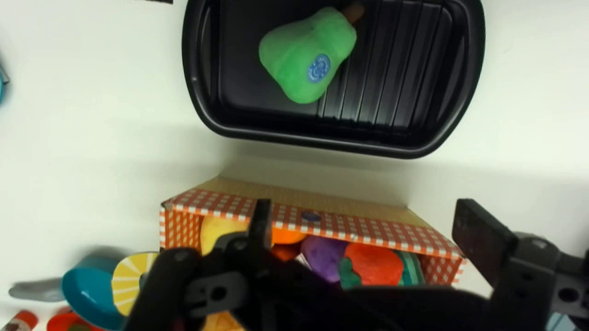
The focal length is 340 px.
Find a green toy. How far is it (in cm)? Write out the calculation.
Location: (305, 47)
Endpoints: (270, 75), (355, 38)
Size in pixels = sqrt((355 - 270)^2 + (75 - 38)^2) = 93 px
Actual size ≈ 7.8 cm
Distance from the camera = focal length * actual size / size in pixels = 340 * 7.8 / 93 = 28.5 cm
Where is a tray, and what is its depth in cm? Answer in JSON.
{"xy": [389, 109], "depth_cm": 33.2}
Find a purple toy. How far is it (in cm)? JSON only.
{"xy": [322, 249], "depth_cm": 32.3}
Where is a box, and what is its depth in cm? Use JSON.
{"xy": [348, 219], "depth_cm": 30.4}
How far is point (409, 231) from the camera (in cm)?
29.9
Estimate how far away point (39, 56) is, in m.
0.34
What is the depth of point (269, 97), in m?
0.34
